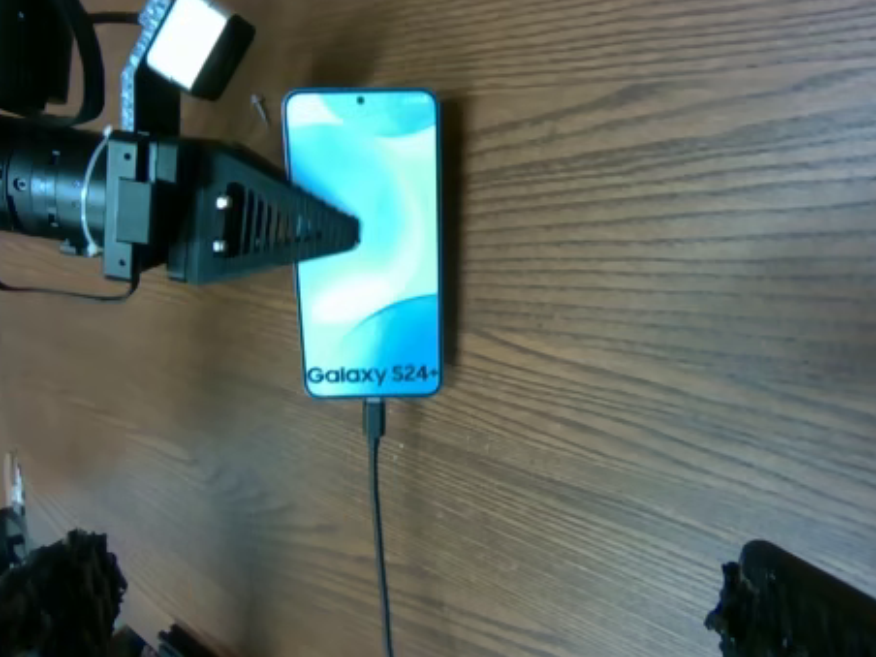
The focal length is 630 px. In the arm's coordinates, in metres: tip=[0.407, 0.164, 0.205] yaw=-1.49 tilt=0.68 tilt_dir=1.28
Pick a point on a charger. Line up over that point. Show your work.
Charger: pixel (380, 537)
Going straight down, the gripper lands at: (740, 345)
Error right in the image ≈ -0.207 m
Error up in the image ≈ -0.157 m
Image right, in the arm's axes = (cos(yaw), sin(yaw)) = (cos(-1.49), sin(-1.49)) = (0.081, -0.997)
Image up, in the arm's axes = (-sin(yaw), cos(yaw)) = (0.997, 0.081)
Move = error right × image right + error up × image up = -0.207 × (0.081, -0.997) + (-0.157) × (0.997, 0.081) = (-0.173, 0.194) m
Target = tip + move = (0.407, 0.164) + (-0.173, 0.194) = (0.234, 0.358) m
Length of the move = √((-0.173)² + 0.194²) = 0.260 m
Lined up before the move (within 0.02 m)? 0.260 ≥ 0.02, so no
